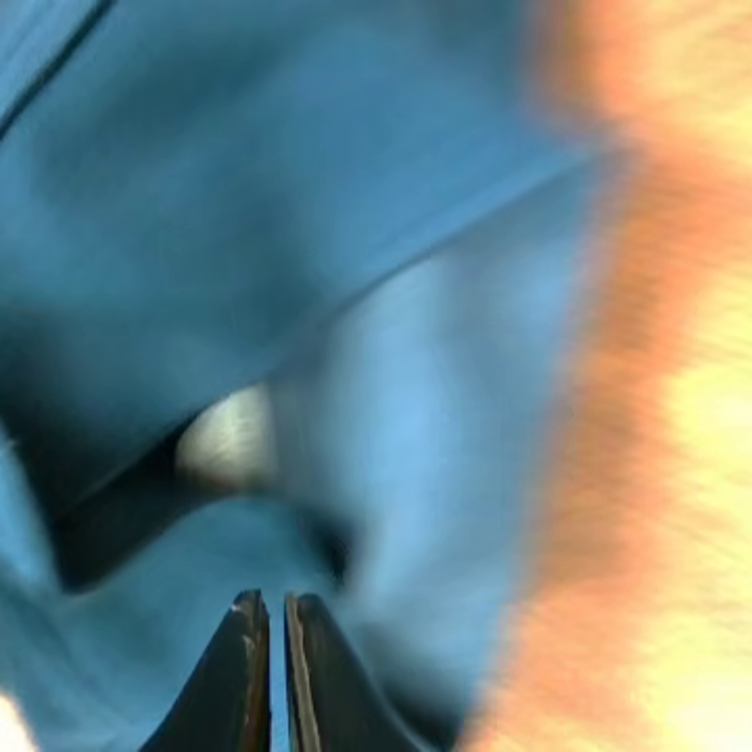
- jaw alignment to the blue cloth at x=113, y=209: Left by 0.050 m, up by 0.034 m
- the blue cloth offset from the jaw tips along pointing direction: 0.119 m
